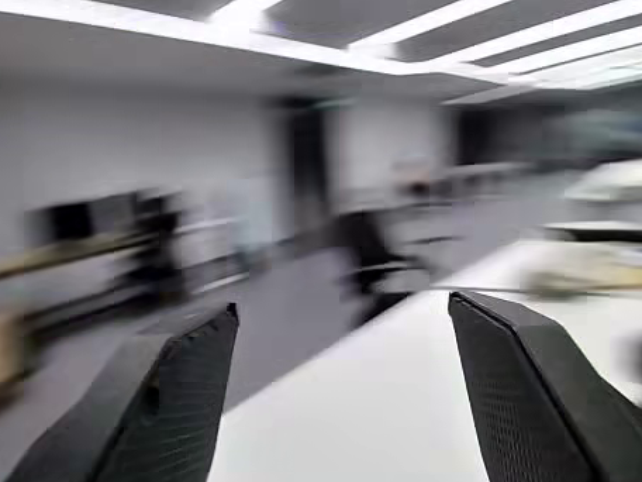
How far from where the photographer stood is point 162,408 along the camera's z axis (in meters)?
0.065

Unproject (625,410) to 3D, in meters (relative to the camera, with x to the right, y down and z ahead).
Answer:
(0.042, 0.023, 0.057)

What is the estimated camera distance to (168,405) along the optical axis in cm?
6.6

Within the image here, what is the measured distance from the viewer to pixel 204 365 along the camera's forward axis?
8.1 cm

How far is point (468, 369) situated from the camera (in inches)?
3.68

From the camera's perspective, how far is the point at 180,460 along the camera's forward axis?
69 mm

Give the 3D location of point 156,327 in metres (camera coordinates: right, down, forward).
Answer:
(-0.030, 0.016, 0.077)

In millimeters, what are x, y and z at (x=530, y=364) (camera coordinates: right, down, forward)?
(33, 19, 66)

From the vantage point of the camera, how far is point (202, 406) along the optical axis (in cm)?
8.0

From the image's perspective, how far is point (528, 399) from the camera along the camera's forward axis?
0.065m

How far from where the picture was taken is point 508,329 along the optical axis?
0.074m

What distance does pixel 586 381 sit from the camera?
0.061 m
